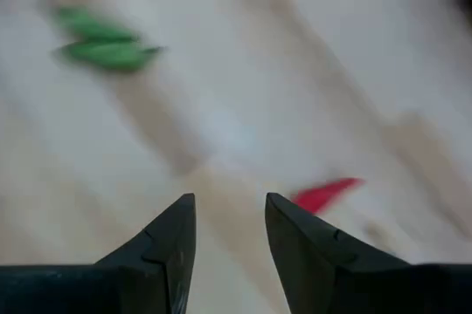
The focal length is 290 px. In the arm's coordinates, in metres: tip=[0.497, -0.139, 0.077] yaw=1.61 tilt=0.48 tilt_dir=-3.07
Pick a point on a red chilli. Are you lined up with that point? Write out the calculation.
Red chilli: pixel (322, 194)
Where the gripper would land: (222, 201)
Error right in the image ~ 0.063 m
Error up in the image ~ 0.005 m
Image right, in the arm's axes = (cos(yaw), sin(yaw)) = (cos(1.61), sin(1.61)) = (-0.039, 0.999)
Image up, in the arm's axes = (-sin(yaw), cos(yaw)) = (-0.999, -0.039)
Move = error right * image right + error up * image up = 0.063 * (-0.039, 0.999) + 0.005 * (-0.999, -0.039) = (-0.007, 0.063) m
New position = tip + move = (0.497, -0.139) + (-0.007, 0.063) = (0.490, -0.076) m
Distance to move = sqrt((-0.007)**2 + 0.063**2) = 0.063 m
Lined up (within 0.02 m)? 0.063 >= 0.02, so no
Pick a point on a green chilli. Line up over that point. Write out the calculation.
Green chilli: pixel (103, 48)
Where the gripper would land: (222, 201)
Error right in the image ~ -0.074 m
Error up in the image ~ 0.095 m
Image right, in the arm's axes = (cos(yaw), sin(yaw)) = (cos(1.61), sin(1.61)) = (-0.039, 0.999)
Image up, in the arm's axes = (-sin(yaw), cos(yaw)) = (-0.999, -0.039)
Move = error right * image right + error up * image up = -0.074 * (-0.039, 0.999) + 0.095 * (-0.999, -0.039) = (-0.092, -0.078) m
New position = tip + move = (0.497, -0.139) + (-0.092, -0.078) = (0.405, -0.217) m
Distance to move = sqrt((-0.092)**2 + (-0.078)**2) = 0.121 m
Lined up already (within 0.02 m)? 0.121 >= 0.02, so no
